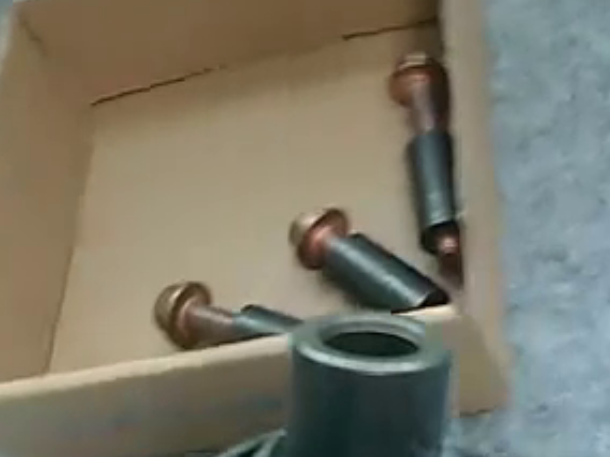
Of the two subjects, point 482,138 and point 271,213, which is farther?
point 271,213

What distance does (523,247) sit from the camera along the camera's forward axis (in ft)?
0.898

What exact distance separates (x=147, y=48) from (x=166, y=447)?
14.7 centimetres

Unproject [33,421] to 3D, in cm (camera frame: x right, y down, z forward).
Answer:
(-7.3, 5.2, 26.9)

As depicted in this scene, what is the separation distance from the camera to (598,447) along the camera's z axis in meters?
0.233

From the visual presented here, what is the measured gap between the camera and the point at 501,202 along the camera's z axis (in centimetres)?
28.5

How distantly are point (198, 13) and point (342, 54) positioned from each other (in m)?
0.050

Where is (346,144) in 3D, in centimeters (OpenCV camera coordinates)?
(1.4, -2.8, 32.1)

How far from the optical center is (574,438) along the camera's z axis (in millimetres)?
237

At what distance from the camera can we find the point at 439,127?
29.2cm

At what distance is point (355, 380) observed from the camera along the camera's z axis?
0.105 meters

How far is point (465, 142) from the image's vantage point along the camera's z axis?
0.247m

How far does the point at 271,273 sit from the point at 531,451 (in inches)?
4.06

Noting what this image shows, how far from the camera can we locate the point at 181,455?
285 millimetres

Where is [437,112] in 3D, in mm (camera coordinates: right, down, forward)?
(40, -36, 296)

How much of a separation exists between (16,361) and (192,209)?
74 millimetres

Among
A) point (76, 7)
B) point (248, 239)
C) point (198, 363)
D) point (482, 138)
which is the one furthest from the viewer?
point (76, 7)

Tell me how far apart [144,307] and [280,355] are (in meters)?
0.100

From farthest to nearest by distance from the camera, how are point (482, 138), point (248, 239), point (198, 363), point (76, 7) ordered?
point (76, 7) → point (248, 239) → point (482, 138) → point (198, 363)

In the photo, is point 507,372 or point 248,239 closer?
point 507,372

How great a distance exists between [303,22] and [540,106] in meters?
0.090

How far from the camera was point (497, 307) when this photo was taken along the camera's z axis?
0.819ft

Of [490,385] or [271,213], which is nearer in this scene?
[490,385]
